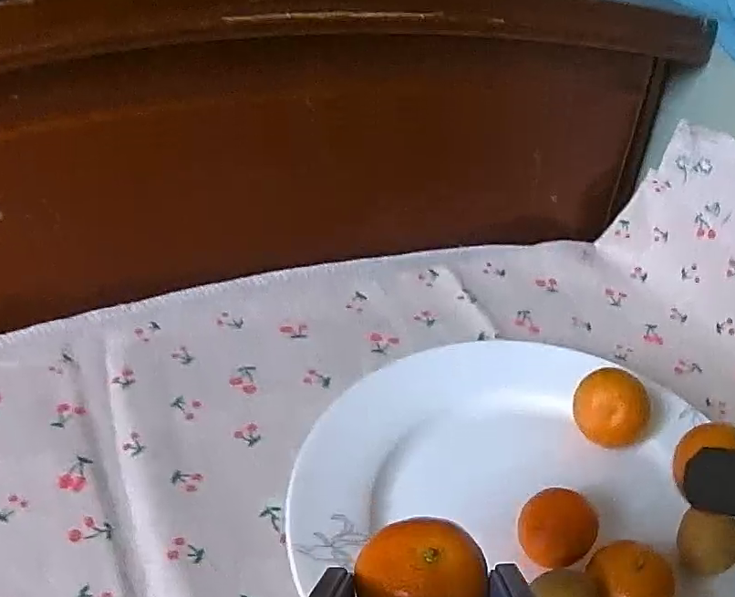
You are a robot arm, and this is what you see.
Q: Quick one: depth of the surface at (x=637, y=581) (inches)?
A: 8 inches from the camera.
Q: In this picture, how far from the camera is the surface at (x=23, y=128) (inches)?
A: 11 inches.
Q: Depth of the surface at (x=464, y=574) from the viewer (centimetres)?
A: Somewhere near 13 centimetres.
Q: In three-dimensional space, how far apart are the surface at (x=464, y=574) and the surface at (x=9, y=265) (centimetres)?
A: Somewhere around 27 centimetres.
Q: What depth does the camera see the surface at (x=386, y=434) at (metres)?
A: It's 0.28 metres away.
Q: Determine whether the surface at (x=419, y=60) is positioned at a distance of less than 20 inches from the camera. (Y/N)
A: Y.
